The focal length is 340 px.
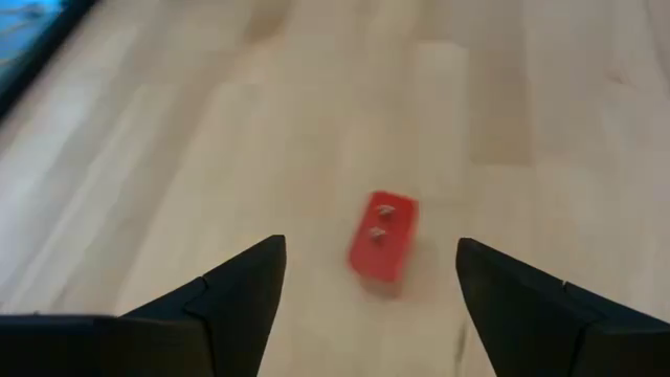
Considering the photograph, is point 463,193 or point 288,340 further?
point 463,193

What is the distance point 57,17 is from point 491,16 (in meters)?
0.52

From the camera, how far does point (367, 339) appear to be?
0.21 meters

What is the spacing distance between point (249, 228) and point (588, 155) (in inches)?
10.01

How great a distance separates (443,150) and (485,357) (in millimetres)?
146

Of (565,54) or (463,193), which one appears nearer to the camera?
(463,193)

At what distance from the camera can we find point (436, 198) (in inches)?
9.66

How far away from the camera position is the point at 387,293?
21.9cm

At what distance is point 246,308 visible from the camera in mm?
75

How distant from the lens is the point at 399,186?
25.5 cm

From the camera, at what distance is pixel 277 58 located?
34.9cm

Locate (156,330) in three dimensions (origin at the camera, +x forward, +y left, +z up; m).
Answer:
(0.045, 0.024, -0.019)

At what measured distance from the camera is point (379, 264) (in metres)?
0.17

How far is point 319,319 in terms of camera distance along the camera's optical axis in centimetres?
21.8

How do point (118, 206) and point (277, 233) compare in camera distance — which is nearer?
point (277, 233)

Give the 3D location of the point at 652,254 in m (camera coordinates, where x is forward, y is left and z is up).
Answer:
(0.204, -0.191, -0.038)

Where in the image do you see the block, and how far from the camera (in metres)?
(382, 236), 0.178 metres

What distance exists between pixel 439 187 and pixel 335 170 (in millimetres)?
81
